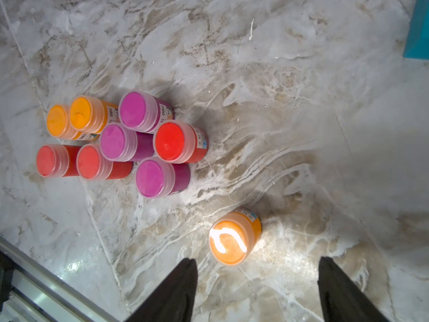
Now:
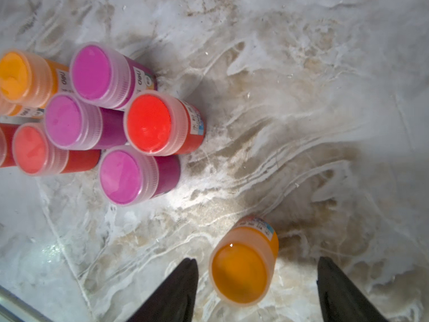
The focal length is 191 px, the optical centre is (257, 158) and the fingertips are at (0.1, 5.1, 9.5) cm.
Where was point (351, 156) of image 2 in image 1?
[310, 160]
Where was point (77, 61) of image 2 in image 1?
[124, 102]
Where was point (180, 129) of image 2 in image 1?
[190, 144]
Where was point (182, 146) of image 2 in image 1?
[191, 156]
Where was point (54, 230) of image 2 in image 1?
[95, 225]
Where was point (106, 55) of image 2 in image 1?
[143, 97]
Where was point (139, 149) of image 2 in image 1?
[162, 159]
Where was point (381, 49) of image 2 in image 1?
[326, 85]
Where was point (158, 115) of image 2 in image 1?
[176, 136]
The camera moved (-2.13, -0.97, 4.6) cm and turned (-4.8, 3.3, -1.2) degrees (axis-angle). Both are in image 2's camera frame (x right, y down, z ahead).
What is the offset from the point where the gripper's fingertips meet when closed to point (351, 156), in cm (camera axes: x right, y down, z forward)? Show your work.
Same point in image 1: (310, 160)
Lens distortion: small
Without the rotation = (310, 160) rotated by (4.8, -3.3, 1.2) degrees = (299, 145)
Disparity in x = 299 - 351 = -52 px
Pixels from centre = 299 - 257 = 42 px
Depth = (focal length * move right - pixels from centre * move ahead) / disparity = (191 * (-2.13) - 42 * 4.6) / (-52) = (-406.83 - 193.2) / (-52) = -600.03 / (-52) = 11.5 cm
Right of the camera = (x - centre x) * depth / focal length = (351 - 257) * 11.5 / 191 = 5.7 cm
Down from the camera = (y - centre y) * depth / focal length = (156 - 158) * 11.5 / 191 = -0.1 cm
Offset = (right, down, depth) - fingertips = (5.7, -0.1, 11.5) - (0.1, 5.1, 9.5) = (5.6, -5.2, 2.0) cm
Between the fingers? no
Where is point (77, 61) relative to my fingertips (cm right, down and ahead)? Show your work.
Same point in image 1: (124, 102)
Lens distortion: small
Without the rotation = (124, 102) rotated by (4.8, -3.3, 1.2) degrees = (104, 78)
Disparity in x = 104 - 77 = 27 px
Pixels from centre = 104 - 257 = -153 px
Depth = (focal length * move right - pixels from centre * move ahead) / disparity = (191 * (-2.13) - (-153) * 4.6) / 27 = (-406.83 - (-703.8)) / 27 = 296.97 / 27 = 11.0 cm
Right of the camera ~ -10.4 cm
Down from the camera ~ -5.3 cm
Offset = (right, down, depth) - fingertips = (-10.4, -5.3, 11.0) - (0.1, 5.1, 9.5) = (-10.5, -10.4, 1.5) cm
Between the fingers? no
